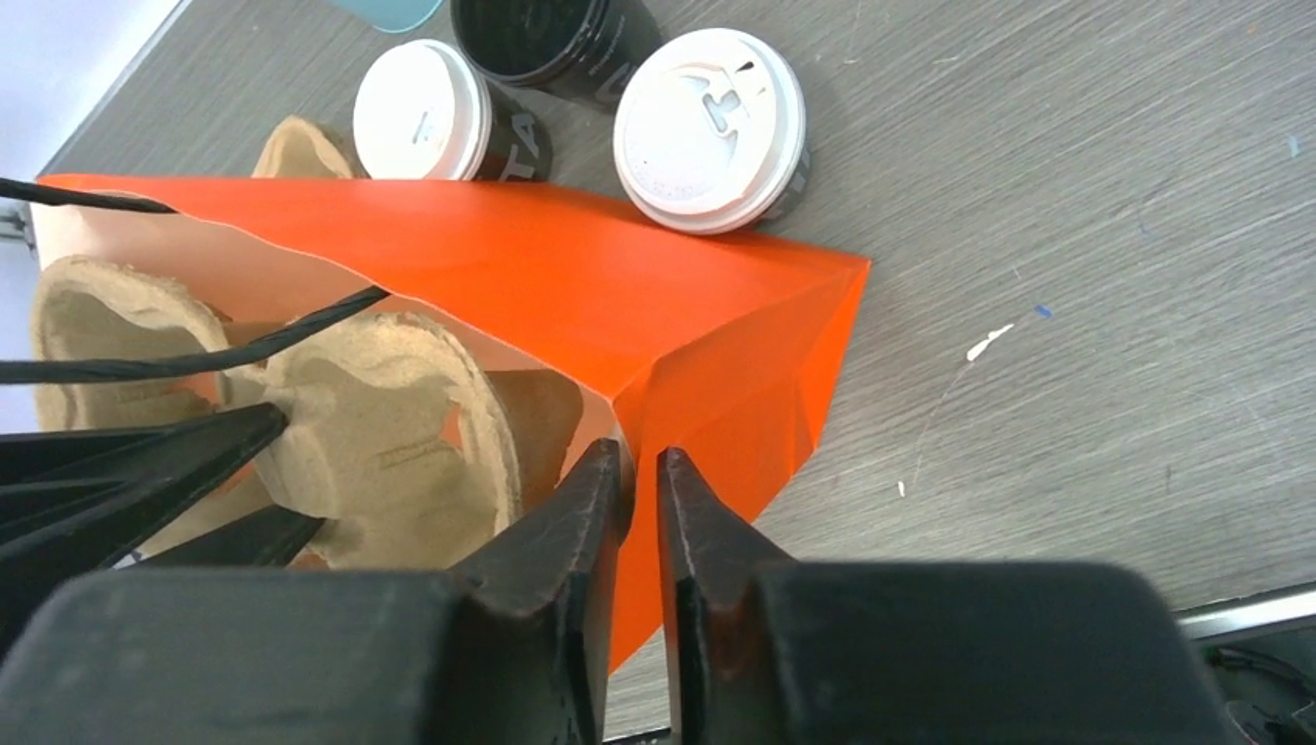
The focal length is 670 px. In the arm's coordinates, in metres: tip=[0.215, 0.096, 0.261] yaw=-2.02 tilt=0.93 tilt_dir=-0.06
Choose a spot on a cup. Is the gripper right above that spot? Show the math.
Cup: pixel (709, 148)
Spot straight below the gripper: (637, 461)
Gap right in the picture ≈ -0.040 m, ignoring height (the point only appears right of the landing spot because of the viewpoint)
Gap up in the picture ≈ 0.114 m
Picture right, in the arm's axes = (cos(yaw), sin(yaw)) = (cos(-2.02), sin(-2.02)) = (-0.434, -0.901)
Picture up, in the arm's axes = (-sin(yaw), cos(yaw)) = (0.901, -0.434)
Move = gap right * picture right + gap up * picture up = -0.040 * (-0.434, -0.901) + 0.114 * (0.901, -0.434) = (0.120, -0.013) m
Target = tip + move = (0.215, 0.096) + (0.120, -0.013) = (0.335, 0.083) m
Length of the move = sqrt(0.120^2 + (-0.013)^2) = 0.121 m
Lined up (within 0.02 m)? 0.121 >= 0.02, so no
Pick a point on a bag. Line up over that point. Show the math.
Bag: pixel (692, 325)
Spot straight below the gripper: (637, 461)
Gap right in the picture ≈ -0.002 m
Gap up in the picture ≈ 0.032 m
Picture right, in the arm's axes = (cos(yaw), sin(yaw)) = (cos(-2.02), sin(-2.02)) = (-0.434, -0.901)
Picture up, in the arm's axes = (-sin(yaw), cos(yaw)) = (0.901, -0.434)
Move = gap right * picture right + gap up * picture up = -0.002 * (-0.434, -0.901) + 0.032 * (0.901, -0.434) = (0.030, -0.012) m
Target = tip + move = (0.215, 0.096) + (0.030, -0.012) = (0.245, 0.084) m
Length of the move = sqrt(0.030^2 + (-0.012)^2) = 0.032 m
Already lined up (within 0.02 m)? 0.032 >= 0.02, so no
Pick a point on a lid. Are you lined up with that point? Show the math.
Lid: pixel (422, 97)
Spot straight below the gripper: (637, 461)
Gap right in the picture ≈ -0.204 m
Gap up in the picture ≈ 0.163 m
Picture right, in the arm's axes = (cos(yaw), sin(yaw)) = (cos(-2.02), sin(-2.02)) = (-0.434, -0.901)
Picture up, in the arm's axes = (-sin(yaw), cos(yaw)) = (0.901, -0.434)
Move = gap right * picture right + gap up * picture up = -0.204 * (-0.434, -0.901) + 0.163 * (0.901, -0.434) = (0.235, 0.113) m
Target = tip + move = (0.215, 0.096) + (0.235, 0.113) = (0.450, 0.209) m
Length of the move = sqrt(0.235^2 + 0.113^2) = 0.261 m
Lined up (within 0.02 m)? 0.261 >= 0.02, so no
